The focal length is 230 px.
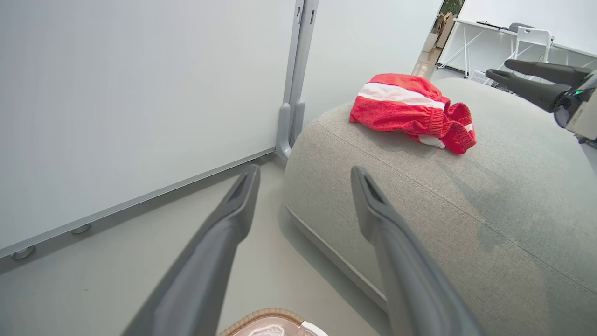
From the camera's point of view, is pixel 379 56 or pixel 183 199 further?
pixel 379 56

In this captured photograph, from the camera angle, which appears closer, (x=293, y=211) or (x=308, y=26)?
(x=293, y=211)

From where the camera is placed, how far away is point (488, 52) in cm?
274.1

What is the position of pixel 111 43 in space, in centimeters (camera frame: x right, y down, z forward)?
(-30.1, -18.6, 34.5)

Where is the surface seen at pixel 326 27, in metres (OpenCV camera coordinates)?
(0.080, -0.394, 0.668)

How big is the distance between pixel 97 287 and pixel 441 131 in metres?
0.676

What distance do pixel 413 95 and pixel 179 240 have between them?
0.575 meters

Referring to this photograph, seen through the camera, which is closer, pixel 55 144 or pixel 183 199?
pixel 55 144

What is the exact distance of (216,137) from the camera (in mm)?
590

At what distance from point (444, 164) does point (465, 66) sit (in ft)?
11.930

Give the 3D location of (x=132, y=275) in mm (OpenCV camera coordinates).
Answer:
(-344, 238, 444)

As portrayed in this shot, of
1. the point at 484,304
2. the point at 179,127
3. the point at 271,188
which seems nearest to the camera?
the point at 484,304

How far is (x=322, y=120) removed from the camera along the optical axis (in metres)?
0.453

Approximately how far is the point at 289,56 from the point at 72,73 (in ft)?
1.541

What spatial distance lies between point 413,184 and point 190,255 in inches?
13.21

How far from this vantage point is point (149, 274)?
0.453 meters

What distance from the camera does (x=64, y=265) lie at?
1.411 ft

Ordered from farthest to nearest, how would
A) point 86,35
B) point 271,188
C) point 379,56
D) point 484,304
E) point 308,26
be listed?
1. point 379,56
2. point 271,188
3. point 308,26
4. point 86,35
5. point 484,304

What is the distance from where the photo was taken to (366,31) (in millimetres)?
811

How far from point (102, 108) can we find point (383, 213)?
1.623ft

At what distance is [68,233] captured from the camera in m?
0.484

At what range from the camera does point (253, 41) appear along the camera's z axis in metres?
0.525

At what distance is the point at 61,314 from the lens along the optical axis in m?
0.365
